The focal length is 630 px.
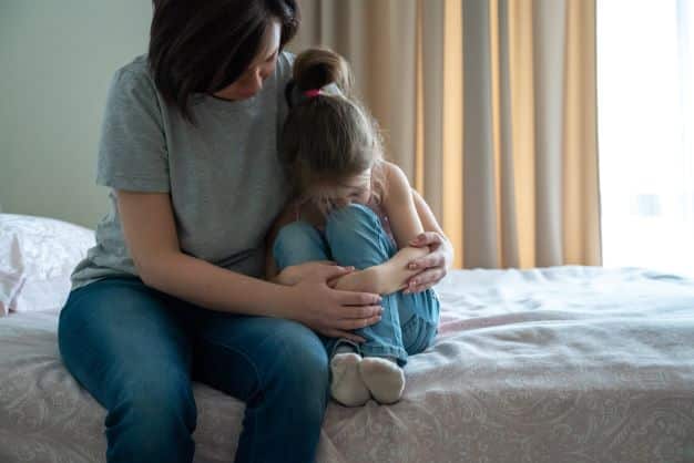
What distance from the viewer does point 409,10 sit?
2.63 meters

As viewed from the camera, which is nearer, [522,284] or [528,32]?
[522,284]

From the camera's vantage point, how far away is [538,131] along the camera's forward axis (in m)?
2.57

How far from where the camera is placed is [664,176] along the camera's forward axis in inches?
97.1

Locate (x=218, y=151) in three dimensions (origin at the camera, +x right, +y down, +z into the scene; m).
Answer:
(-0.22, -0.14, 1.10)

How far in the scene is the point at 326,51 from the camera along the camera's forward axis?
121cm

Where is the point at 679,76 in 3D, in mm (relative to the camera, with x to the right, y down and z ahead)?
(1276, -594, 2424)

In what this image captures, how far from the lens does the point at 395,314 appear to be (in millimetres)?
999

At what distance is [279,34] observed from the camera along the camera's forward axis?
40.9 inches

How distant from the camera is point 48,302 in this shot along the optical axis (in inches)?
64.2

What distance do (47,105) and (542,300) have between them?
1995mm

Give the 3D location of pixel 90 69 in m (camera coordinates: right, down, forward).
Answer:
(-1.00, -0.63, 2.45)

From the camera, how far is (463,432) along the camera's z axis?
82 cm

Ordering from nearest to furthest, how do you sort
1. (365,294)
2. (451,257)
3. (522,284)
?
1. (365,294)
2. (451,257)
3. (522,284)

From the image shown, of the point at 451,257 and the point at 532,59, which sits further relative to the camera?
the point at 532,59

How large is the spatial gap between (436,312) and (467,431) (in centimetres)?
33

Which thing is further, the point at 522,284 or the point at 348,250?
the point at 522,284

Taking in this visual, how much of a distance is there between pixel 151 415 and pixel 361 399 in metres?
0.27

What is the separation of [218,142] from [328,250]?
0.88 feet

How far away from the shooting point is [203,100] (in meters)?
1.10

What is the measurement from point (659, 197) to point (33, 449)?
2.36 metres

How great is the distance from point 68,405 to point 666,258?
2.31m

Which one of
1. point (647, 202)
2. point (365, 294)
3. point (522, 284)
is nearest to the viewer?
point (365, 294)
